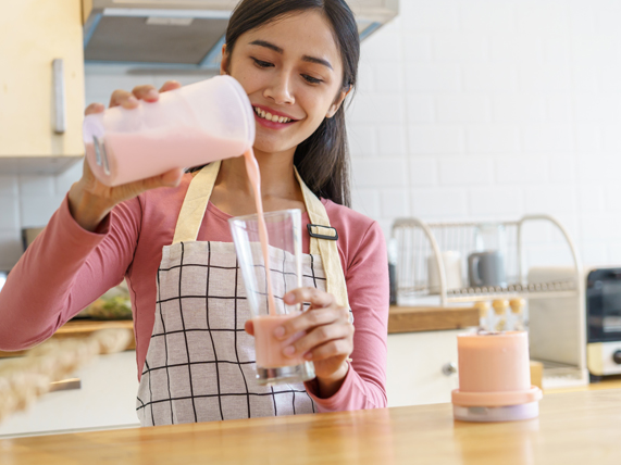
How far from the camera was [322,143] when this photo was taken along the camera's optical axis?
56.6 inches

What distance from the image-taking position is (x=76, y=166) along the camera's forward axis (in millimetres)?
2523

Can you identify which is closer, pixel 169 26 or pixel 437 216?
pixel 169 26

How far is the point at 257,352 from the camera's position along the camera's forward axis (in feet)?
2.81

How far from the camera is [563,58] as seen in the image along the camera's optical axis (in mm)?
2979

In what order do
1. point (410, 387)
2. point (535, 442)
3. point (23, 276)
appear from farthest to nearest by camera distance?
1. point (410, 387)
2. point (23, 276)
3. point (535, 442)

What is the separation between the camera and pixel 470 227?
2858 mm

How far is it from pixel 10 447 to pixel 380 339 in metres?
0.61

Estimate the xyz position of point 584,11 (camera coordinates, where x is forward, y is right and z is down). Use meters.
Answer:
(3.00, 1.02, -0.83)

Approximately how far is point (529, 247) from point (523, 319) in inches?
15.6

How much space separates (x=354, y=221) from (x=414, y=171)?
149 centimetres

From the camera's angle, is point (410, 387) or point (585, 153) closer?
point (410, 387)

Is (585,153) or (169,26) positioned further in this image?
(585,153)

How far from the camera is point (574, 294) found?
2396 millimetres

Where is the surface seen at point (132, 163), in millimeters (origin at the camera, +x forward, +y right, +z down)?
(856, -188, -73)

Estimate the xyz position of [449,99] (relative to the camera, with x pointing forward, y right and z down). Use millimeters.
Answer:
(2862, 495, -473)

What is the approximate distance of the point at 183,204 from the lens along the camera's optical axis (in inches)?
50.6

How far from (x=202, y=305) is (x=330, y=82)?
395 millimetres

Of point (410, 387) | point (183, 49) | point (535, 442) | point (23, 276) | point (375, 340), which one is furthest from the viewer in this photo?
point (183, 49)

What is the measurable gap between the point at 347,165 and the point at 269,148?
0.30 metres

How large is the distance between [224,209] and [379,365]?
0.36 meters

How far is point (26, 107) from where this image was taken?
215 cm

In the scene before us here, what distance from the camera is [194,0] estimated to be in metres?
2.12
